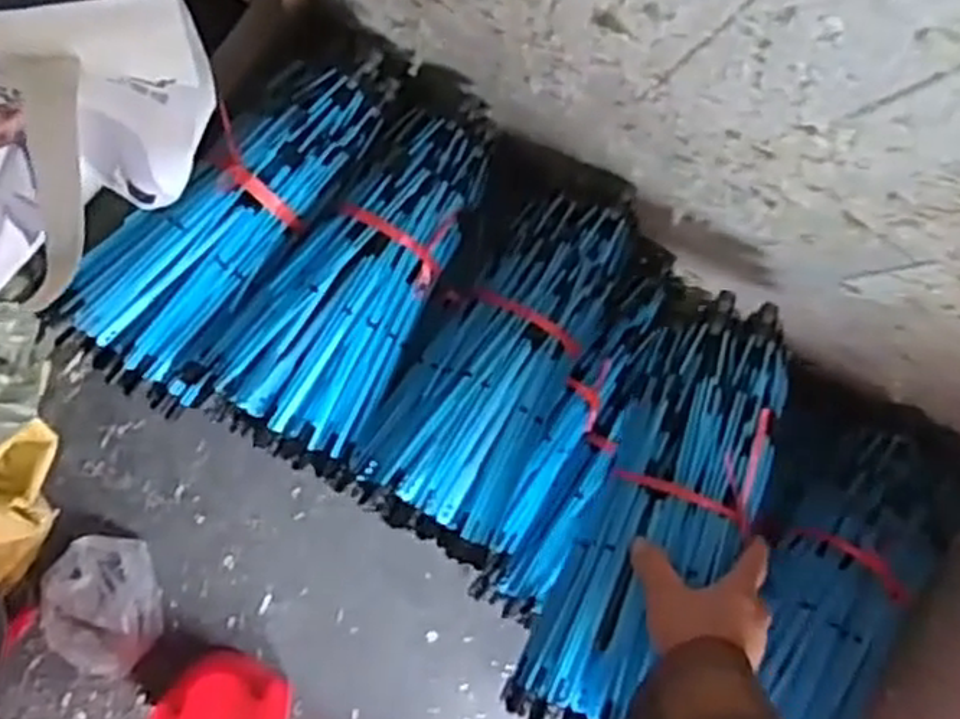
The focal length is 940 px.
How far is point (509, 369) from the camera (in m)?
0.703
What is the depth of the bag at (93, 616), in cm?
84.6
